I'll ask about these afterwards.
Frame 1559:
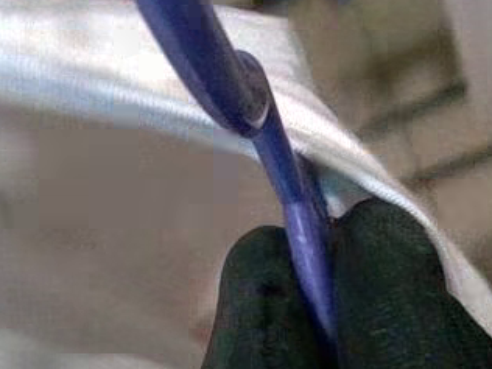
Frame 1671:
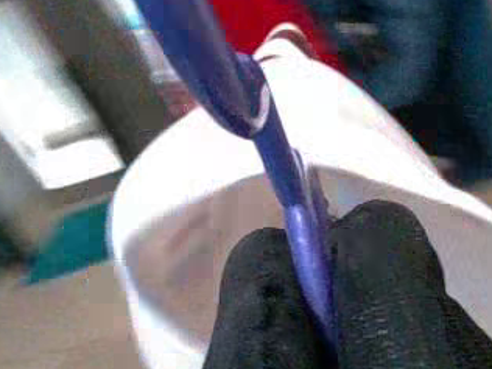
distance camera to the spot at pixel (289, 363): 6.4 cm.
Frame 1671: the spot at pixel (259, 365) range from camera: 6.2 cm.
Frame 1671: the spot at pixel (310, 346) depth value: 6.8 cm.
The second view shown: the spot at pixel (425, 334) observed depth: 6.1 cm.
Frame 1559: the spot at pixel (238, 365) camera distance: 6.2 cm.
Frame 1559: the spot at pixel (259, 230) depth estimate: 8.2 cm.
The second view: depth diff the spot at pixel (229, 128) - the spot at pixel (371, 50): -48.7 cm.
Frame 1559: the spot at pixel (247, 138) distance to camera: 7.4 cm.
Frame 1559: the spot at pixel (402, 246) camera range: 7.2 cm.
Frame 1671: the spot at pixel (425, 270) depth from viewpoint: 7.0 cm.
